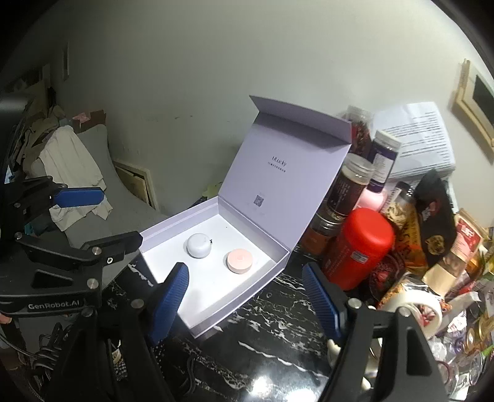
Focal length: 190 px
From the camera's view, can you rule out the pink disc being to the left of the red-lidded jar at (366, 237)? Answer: No
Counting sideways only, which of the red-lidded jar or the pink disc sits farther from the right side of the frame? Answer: The pink disc
